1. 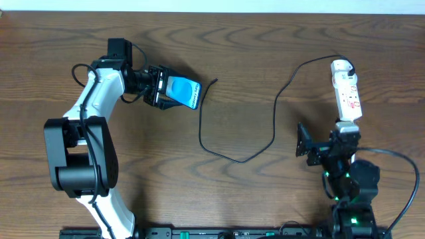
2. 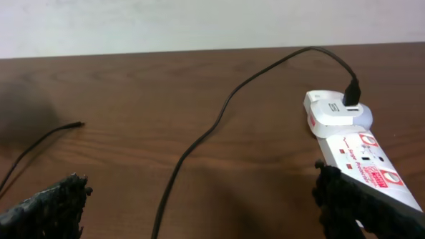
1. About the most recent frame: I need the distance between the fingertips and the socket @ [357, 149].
26.9 cm from the fingertips.
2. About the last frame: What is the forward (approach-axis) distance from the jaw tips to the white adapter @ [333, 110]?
19.1 cm from the fingertips.
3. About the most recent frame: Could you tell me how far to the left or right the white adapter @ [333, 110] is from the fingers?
I'd say 17.3 cm right.
